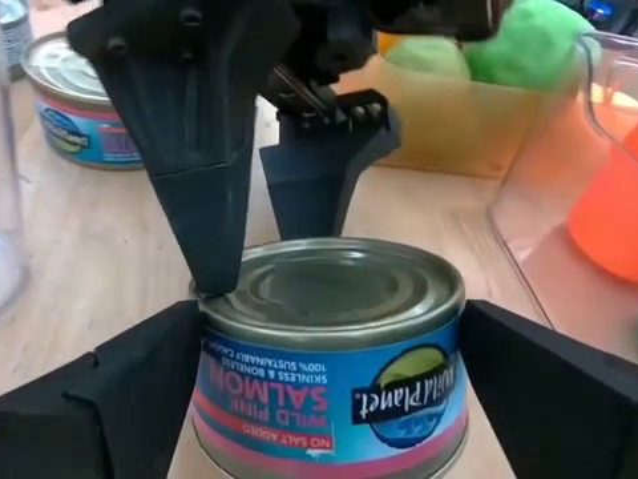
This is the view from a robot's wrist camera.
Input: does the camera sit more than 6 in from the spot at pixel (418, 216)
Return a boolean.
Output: True
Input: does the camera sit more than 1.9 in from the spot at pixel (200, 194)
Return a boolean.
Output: True
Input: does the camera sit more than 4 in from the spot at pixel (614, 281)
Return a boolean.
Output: True
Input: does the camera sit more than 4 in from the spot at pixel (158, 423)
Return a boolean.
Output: False
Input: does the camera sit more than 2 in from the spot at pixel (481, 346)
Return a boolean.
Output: True
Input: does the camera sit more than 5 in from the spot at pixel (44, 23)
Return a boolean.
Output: True
